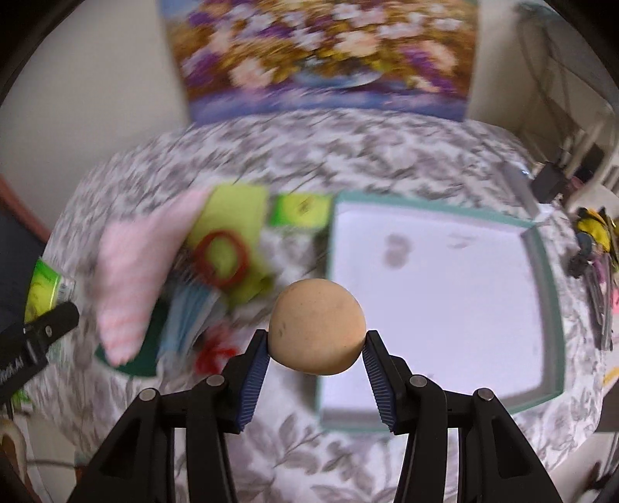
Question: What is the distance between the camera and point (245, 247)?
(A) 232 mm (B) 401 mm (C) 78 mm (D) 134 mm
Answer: A

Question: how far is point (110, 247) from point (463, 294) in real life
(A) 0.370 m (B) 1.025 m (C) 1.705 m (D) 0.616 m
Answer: A

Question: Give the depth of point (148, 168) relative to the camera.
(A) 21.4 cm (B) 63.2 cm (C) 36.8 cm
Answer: C

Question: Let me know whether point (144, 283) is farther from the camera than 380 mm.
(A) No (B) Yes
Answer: A

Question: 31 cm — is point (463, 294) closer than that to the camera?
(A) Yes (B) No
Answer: A

